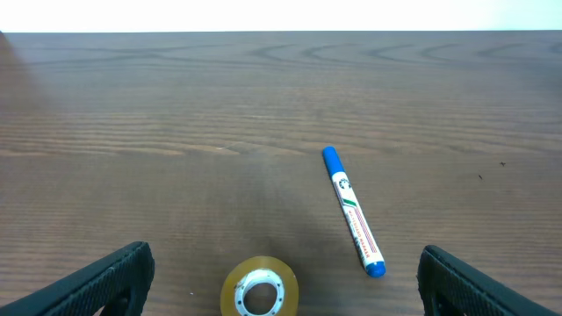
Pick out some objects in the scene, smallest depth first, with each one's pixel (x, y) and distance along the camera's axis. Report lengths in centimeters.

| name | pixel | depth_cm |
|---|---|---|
| yellow tape roll | [255, 270] | 21.5 |
| blue and white marker | [371, 258] | 22.4 |

